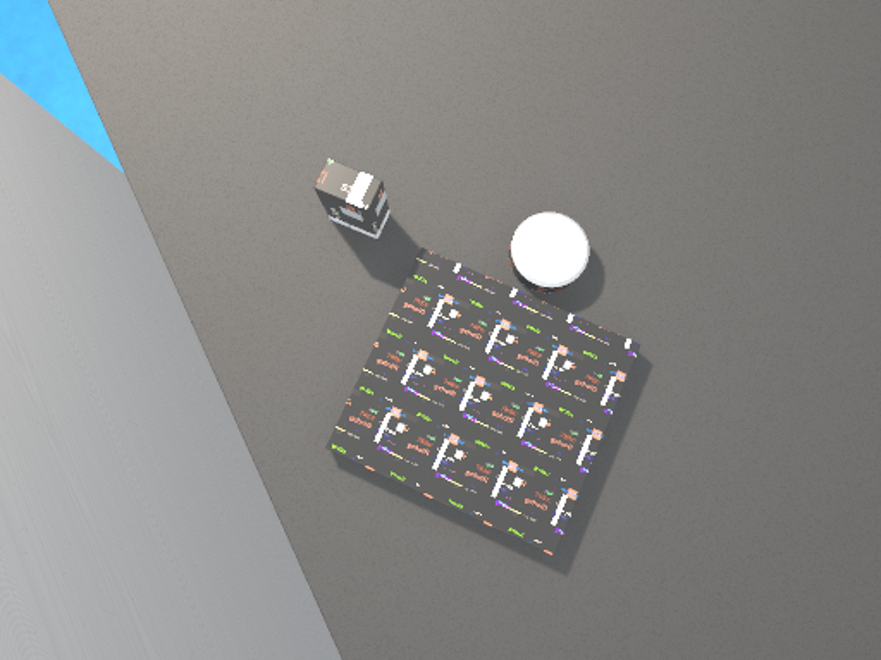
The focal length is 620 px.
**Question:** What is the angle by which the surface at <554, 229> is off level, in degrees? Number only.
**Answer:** 0

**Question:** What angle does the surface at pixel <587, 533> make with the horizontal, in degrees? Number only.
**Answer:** 0

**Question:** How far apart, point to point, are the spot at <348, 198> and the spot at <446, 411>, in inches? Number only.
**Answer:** 9.5

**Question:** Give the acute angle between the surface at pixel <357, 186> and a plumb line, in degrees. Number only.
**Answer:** 90

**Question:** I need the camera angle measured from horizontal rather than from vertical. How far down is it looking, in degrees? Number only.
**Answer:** 81

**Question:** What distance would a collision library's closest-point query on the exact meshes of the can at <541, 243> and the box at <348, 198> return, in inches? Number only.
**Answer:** 5.6

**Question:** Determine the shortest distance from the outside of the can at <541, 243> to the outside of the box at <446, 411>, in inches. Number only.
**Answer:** 0.5

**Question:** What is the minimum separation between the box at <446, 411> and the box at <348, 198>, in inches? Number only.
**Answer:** 2.0

